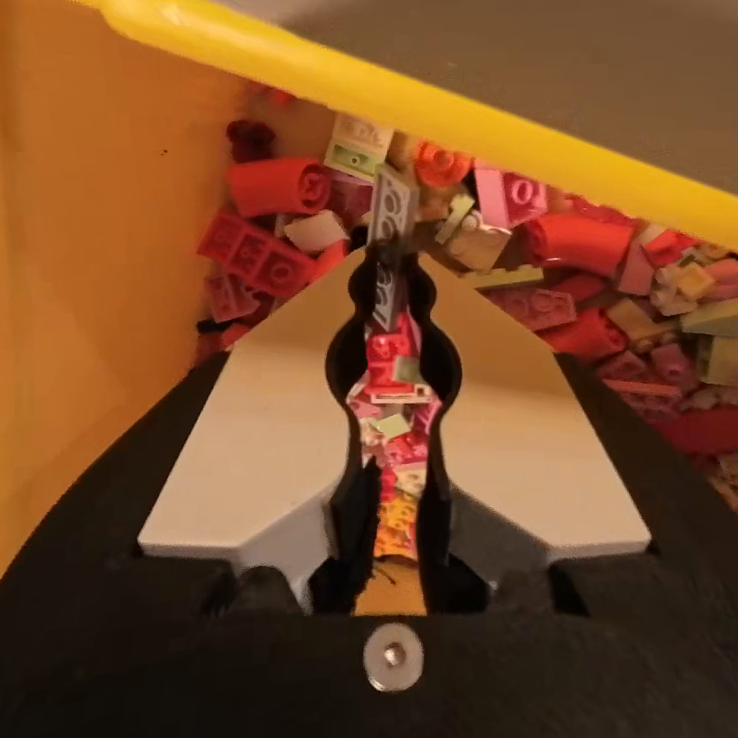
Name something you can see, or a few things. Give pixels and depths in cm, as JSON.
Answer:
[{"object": "yellow bin", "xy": [201, 19], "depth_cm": 4.4}, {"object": "thin grey studded plate", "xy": [389, 209], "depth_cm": 12.9}]

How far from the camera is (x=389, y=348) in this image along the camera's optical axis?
15.9 centimetres

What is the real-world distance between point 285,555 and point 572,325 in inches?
4.61

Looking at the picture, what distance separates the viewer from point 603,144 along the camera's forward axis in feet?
0.43

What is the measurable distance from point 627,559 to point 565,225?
0.312ft

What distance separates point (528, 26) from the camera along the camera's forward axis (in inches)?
4.68

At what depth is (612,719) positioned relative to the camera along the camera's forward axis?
49 millimetres

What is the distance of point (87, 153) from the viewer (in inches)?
3.80

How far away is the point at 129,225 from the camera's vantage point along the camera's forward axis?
12.0 centimetres

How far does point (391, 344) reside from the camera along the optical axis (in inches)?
6.22

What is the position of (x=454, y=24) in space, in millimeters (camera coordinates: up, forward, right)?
(91, 121, 23)

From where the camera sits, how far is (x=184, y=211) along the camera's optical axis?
13.8 centimetres

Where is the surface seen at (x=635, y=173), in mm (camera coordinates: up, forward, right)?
(19, 45, 25)
